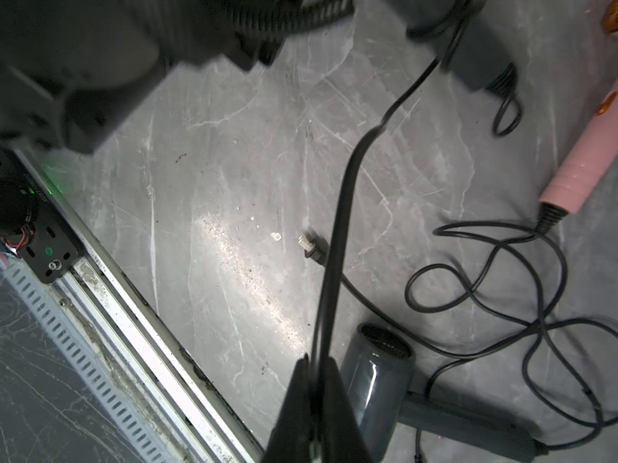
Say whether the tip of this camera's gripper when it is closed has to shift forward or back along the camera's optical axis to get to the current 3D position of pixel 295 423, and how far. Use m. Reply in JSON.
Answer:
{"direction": "back", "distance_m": 0.030}

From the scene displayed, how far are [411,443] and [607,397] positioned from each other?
0.231m

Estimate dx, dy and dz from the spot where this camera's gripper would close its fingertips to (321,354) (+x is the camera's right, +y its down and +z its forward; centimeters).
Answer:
(0.4, -1.2, -1.3)

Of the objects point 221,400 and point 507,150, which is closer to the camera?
point 507,150

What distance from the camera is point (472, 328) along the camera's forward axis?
1.031 ft

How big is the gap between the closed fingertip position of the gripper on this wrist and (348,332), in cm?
24.9

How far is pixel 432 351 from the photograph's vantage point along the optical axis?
0.322 metres

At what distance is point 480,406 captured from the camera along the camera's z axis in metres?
0.325

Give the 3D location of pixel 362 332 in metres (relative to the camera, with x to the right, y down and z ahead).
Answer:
(0.060, 0.105, 0.294)

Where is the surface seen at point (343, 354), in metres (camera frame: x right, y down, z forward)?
(0.044, 0.146, 0.335)

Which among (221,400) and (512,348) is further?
(221,400)

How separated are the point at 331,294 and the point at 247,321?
0.931 feet

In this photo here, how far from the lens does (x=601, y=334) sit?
301 mm

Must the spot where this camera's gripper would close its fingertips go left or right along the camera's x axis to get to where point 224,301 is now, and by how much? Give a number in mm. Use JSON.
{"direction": "left", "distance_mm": 110}

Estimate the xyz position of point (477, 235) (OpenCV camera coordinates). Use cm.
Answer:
(19.4, 0.4, 30.1)

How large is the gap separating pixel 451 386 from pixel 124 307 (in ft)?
1.431

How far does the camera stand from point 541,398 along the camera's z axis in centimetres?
31.6

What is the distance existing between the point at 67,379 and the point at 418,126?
1.858 ft

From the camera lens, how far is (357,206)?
12.24 inches

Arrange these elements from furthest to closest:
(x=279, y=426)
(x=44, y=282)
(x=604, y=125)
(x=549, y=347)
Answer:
(x=44, y=282) > (x=549, y=347) > (x=604, y=125) > (x=279, y=426)

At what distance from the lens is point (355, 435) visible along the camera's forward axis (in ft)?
0.209

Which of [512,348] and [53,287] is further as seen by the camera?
[53,287]

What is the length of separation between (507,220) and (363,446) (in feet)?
1.059

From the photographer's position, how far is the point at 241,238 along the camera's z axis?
0.329m

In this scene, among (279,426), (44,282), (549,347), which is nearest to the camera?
(279,426)

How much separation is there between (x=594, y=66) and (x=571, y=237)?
172 millimetres

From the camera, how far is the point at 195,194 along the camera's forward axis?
1.078 feet
